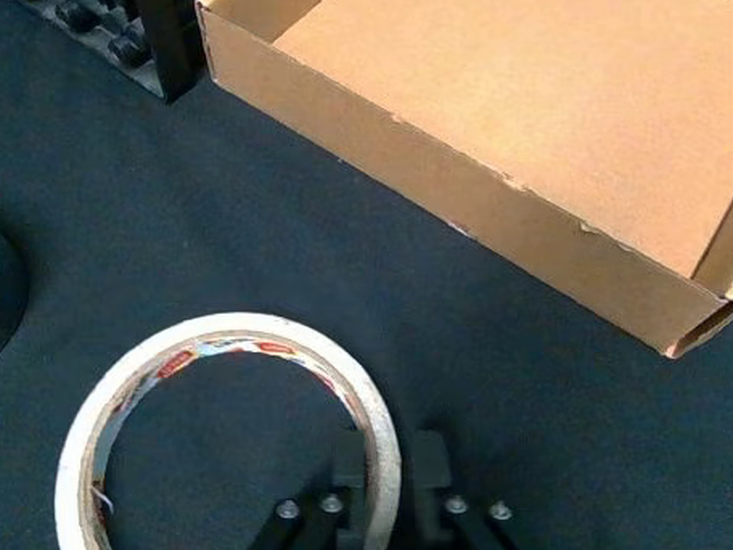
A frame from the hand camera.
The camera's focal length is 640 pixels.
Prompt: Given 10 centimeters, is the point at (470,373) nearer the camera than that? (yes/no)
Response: No

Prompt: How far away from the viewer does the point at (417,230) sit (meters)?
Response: 0.220

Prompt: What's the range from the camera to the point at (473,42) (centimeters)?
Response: 26.6

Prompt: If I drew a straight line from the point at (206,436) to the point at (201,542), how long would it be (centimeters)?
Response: 2.8

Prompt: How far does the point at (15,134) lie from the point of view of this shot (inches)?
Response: 9.3

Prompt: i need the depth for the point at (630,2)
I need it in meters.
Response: 0.281

